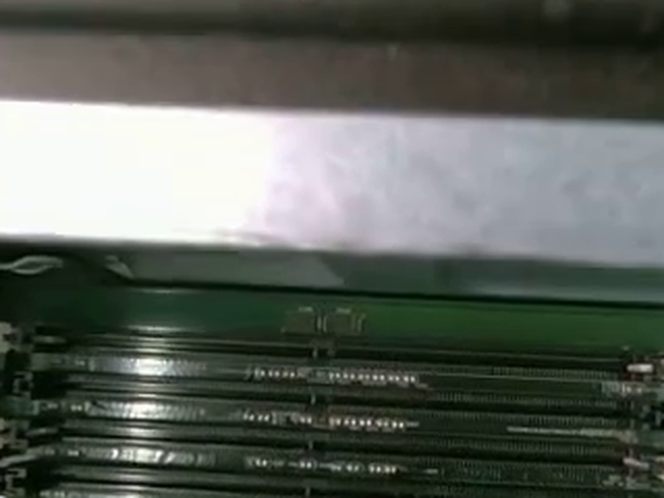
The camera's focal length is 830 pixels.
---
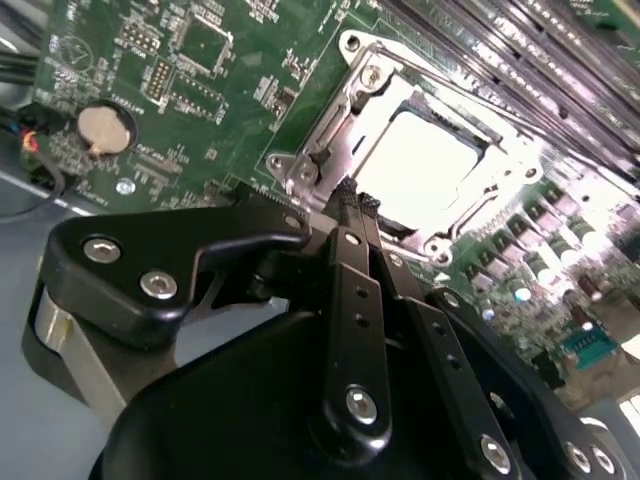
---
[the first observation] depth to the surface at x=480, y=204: 3.8 centimeters
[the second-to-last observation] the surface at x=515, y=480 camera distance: 17.5 centimeters
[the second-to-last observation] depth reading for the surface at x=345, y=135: 3.9 centimeters
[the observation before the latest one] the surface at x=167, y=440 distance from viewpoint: 18.8 centimeters
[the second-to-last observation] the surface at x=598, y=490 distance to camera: 17.2 centimeters
